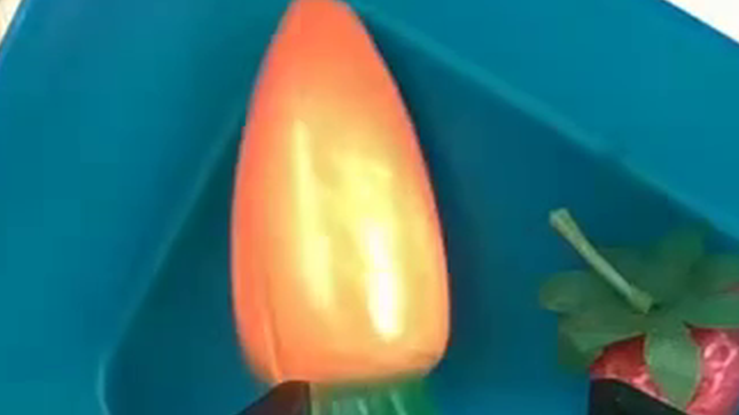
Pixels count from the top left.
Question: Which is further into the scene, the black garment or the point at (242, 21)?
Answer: not found

Question: Point to a small red strawberry.
Answer: (671, 342)

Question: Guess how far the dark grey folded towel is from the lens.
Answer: not in frame

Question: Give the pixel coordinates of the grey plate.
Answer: not in this picture

